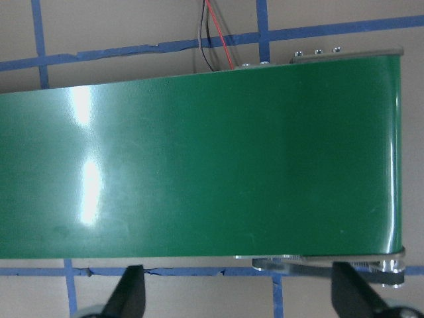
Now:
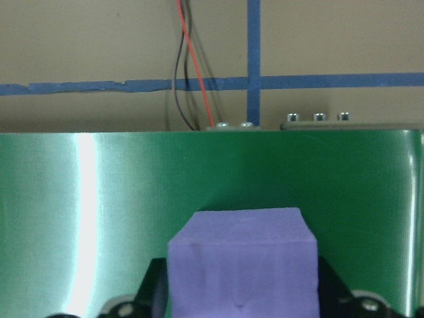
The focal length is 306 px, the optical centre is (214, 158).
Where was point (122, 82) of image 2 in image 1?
[156, 45]
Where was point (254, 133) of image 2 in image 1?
[271, 68]
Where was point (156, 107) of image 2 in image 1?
[185, 63]
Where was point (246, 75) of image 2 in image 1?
[256, 30]
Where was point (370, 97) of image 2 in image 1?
[357, 40]
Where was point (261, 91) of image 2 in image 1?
[270, 42]
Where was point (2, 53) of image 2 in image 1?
[51, 28]
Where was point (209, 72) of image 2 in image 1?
[227, 30]
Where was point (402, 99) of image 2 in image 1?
[382, 40]
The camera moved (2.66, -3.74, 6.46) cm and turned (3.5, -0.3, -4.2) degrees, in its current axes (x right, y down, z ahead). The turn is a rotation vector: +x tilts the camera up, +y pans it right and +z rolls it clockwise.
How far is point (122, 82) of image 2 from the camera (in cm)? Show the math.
Same point in image 1: (156, 45)
Lens distortion: small
Without the rotation = (156, 45) rotated by (-3.5, 0.3, 4.2) degrees = (166, 62)
Parallax in x = 166 - 122 = 44 px
Pixels from centre = 166 - 214 = -48 px
Depth = (focal length * move right - pixels from centre * move ahead) / parallax = (306 * 2.66 - (-48) * 6.46) / 44 = (813.96 - (-310.08)) / 44 = 1124.04 / 44 = 25.5 cm
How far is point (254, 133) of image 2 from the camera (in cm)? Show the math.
Same point in image 1: (271, 68)
Lens distortion: small
Without the rotation = (271, 68) rotated by (-3.5, 0.3, 4.2) degrees = (277, 92)
Parallax in y = 92 - 133 = -41 px
Pixels from centre = 92 - 158 = -66 px
Depth = (focal length * move down - pixels from centre * move ahead) / parallax = (306 * (-3.74) - (-66) * 6.46) / (-41) = (-1144.44 - (-426.36)) / (-41) = -718.08 / (-41) = 17.5 cm
